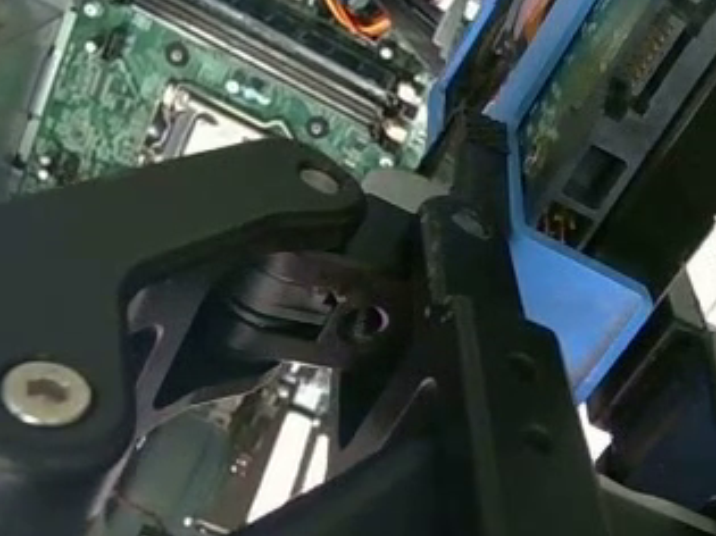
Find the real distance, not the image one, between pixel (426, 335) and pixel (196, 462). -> Measured point to point, pixel (426, 335) and pixel (196, 462) are 396 millimeters apart.
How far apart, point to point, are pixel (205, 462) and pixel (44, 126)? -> distance from pixel (205, 462) to pixel (44, 126) is roughly 191 millimeters
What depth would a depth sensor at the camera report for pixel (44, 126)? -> Seen from the camera, pixel (44, 126) lies at a depth of 487 millimeters.
